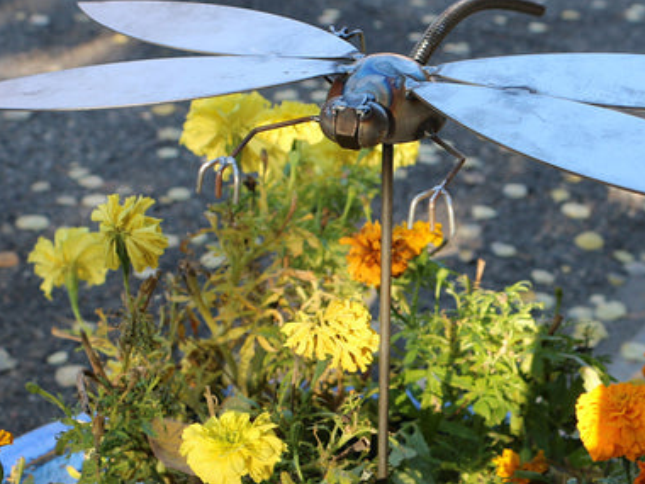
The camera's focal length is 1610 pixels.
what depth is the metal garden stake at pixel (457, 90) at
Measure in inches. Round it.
approx. 28 in
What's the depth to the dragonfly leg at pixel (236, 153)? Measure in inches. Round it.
approx. 29 in
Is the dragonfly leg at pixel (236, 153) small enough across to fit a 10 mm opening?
no
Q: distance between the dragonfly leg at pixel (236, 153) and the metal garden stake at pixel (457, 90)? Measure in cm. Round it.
approx. 11 cm
